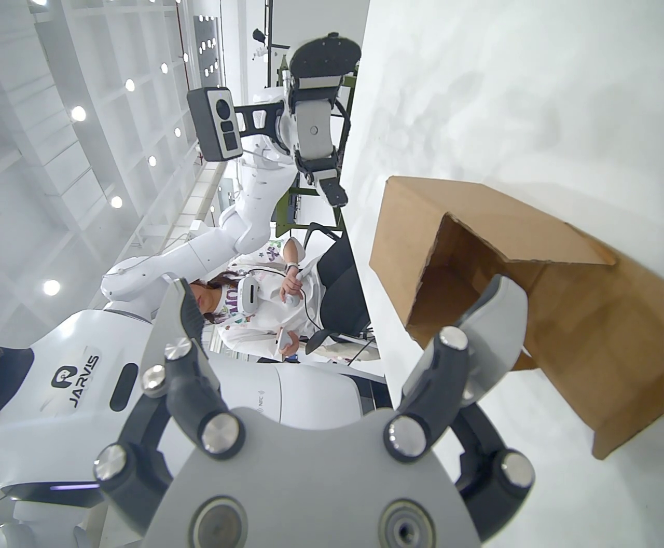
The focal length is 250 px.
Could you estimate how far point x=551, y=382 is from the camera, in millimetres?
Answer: approximately 138 mm
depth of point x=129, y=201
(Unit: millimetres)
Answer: approximately 4834 mm
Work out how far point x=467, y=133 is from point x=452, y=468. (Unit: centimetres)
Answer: approximately 32.2 cm
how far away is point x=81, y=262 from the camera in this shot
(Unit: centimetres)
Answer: approximately 395.8 cm
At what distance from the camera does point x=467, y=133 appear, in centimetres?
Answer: approximately 21.6 cm
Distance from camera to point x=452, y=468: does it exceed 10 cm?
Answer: yes
